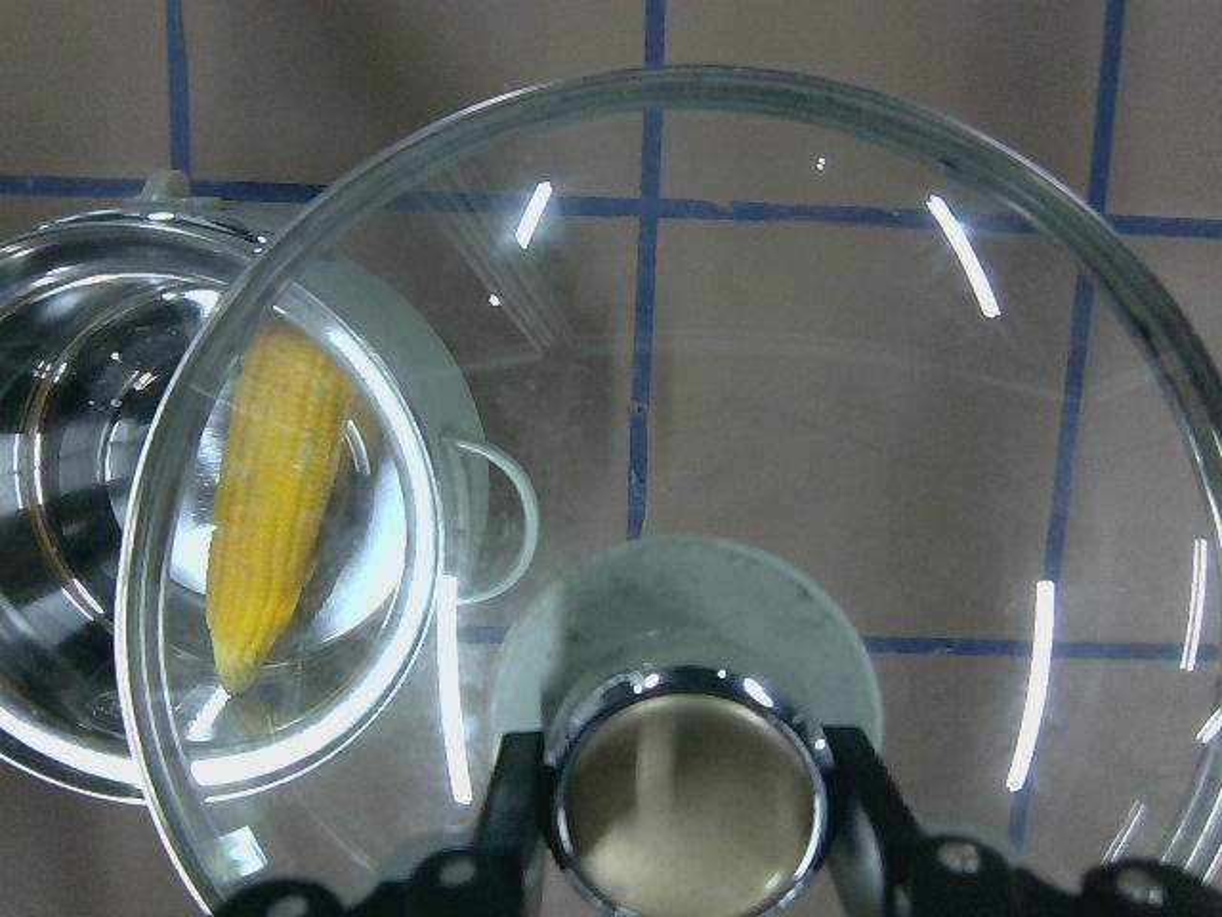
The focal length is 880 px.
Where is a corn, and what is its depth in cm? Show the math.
Location: (291, 396)
Edges: (217, 500), (322, 521)
Apparent span = sqrt((322 - 217)**2 + (521 - 500)**2) = 107 px
Actual span ~ 4.5 cm
Depth = focal length * actual span / apparent span = 880 * 4.5 / 107 = 37.0 cm
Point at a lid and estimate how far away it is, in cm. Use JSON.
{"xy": [774, 319], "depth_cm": 47.5}
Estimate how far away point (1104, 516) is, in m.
0.497
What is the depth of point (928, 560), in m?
0.500
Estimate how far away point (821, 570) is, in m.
0.500
